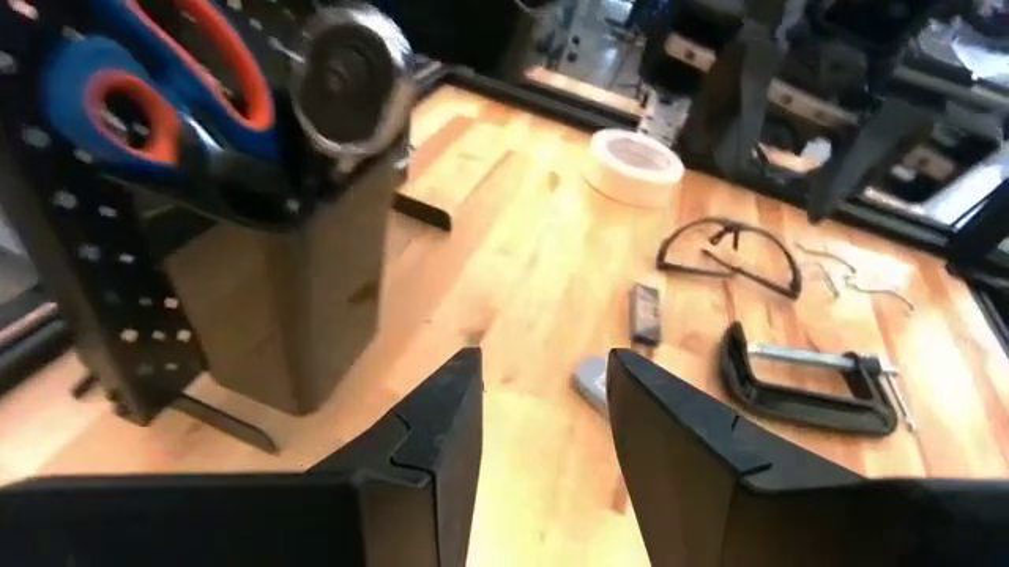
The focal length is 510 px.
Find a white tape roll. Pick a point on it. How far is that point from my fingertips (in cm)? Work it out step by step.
Where the fingertips would meet: at (556, 377), depth ≈ 11.0 cm
White tape roll: at (618, 167), depth ≈ 57.5 cm
Ahead = object depth − fingertip depth = 57.5 − 11.0 = 46.5 cm
Right of the fingertips ≈ 11.4 cm
Down from the fingertips ≈ -15.5 cm
Distance = √(ahead² + right² + down²) = √(46.5² + 11.4² + (-15.5)²) = 50.3 cm
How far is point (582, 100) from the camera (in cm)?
75.6
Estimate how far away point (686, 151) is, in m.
0.69
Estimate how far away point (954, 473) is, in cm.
39.6
